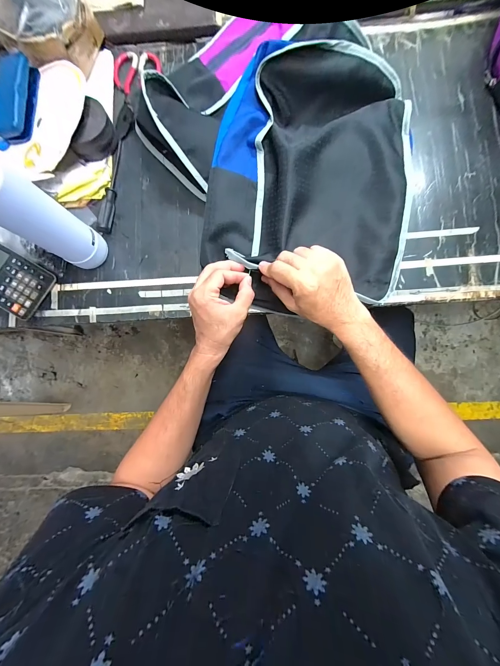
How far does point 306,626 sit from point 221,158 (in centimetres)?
50.7

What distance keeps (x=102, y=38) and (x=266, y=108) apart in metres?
0.434

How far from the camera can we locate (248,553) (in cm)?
18.9

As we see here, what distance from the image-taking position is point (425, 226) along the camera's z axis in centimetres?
48.3

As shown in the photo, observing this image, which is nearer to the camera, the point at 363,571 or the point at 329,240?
the point at 363,571

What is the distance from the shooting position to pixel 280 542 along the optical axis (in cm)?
20.1

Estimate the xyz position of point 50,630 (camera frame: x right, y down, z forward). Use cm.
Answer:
(-12.3, 18.4, 15.5)

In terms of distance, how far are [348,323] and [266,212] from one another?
232mm

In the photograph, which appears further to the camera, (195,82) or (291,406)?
(195,82)

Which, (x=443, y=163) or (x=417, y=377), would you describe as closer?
(x=417, y=377)

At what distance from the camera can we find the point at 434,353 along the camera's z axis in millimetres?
1186

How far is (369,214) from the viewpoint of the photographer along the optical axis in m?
0.407

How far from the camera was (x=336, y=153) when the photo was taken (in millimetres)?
400

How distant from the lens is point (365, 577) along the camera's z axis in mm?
179

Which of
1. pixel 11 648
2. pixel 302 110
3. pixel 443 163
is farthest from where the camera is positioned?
pixel 443 163

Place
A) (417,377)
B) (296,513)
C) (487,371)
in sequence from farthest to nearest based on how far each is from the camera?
1. (487,371)
2. (417,377)
3. (296,513)

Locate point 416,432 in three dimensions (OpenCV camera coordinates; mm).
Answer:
(225, 134, 340)

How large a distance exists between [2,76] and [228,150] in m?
0.482

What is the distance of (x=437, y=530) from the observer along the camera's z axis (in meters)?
0.221

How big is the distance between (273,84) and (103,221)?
1.219 ft

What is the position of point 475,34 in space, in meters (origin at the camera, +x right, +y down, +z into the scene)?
(0.465, -0.614, 0.517)

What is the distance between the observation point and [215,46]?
51.9 centimetres

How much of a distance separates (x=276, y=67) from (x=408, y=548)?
1.943 feet
